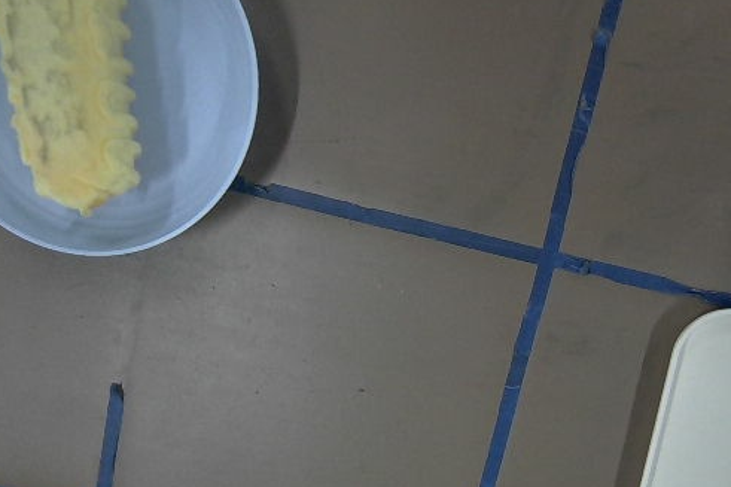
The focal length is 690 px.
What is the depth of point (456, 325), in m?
0.431
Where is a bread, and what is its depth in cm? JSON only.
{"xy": [61, 78], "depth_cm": 36.3}
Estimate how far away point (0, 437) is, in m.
0.453
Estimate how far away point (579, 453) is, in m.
0.444
